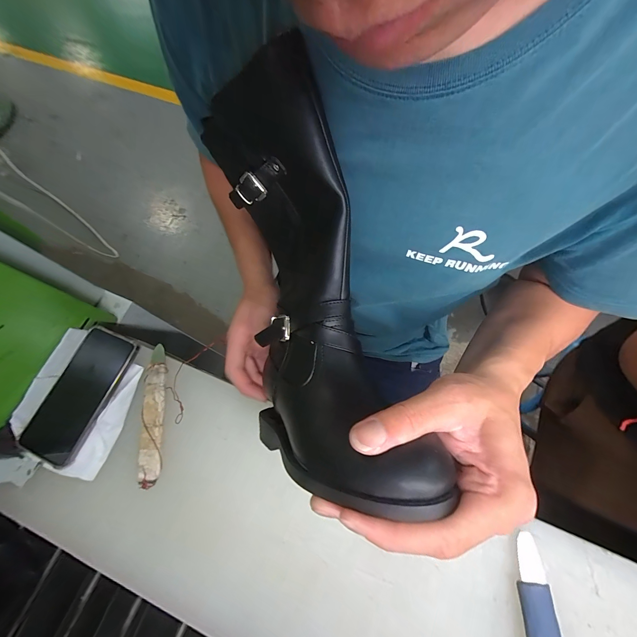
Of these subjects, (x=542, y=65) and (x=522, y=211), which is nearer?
(x=542, y=65)

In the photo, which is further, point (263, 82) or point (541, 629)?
point (541, 629)

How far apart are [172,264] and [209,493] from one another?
1.204 meters

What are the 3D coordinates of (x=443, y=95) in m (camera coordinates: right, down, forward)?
(0.071, -0.126, 0.164)

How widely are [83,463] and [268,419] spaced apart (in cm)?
24.6

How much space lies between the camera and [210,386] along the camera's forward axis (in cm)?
37.9

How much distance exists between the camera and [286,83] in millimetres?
180

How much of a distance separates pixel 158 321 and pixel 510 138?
565 millimetres

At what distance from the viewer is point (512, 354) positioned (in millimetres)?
238

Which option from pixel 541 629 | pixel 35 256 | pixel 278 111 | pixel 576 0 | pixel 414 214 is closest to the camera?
pixel 576 0

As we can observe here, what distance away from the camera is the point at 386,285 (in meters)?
0.319

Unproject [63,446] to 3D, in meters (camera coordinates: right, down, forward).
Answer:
(-0.365, 0.183, 0.413)

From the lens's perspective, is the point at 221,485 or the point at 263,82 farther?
the point at 221,485

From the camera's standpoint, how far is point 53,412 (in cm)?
38.3

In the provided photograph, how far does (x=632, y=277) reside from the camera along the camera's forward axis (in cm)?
24.4

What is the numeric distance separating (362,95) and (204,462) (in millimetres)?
399

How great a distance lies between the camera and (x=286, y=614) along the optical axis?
1.038 feet

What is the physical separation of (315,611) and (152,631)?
443 millimetres

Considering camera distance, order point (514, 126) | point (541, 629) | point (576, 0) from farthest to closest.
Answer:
point (541, 629), point (514, 126), point (576, 0)

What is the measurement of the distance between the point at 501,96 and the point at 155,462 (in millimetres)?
456

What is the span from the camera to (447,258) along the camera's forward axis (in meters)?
0.261

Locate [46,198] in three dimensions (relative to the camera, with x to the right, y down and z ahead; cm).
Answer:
(-145.4, -64.3, 154.5)

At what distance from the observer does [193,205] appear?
4.848ft
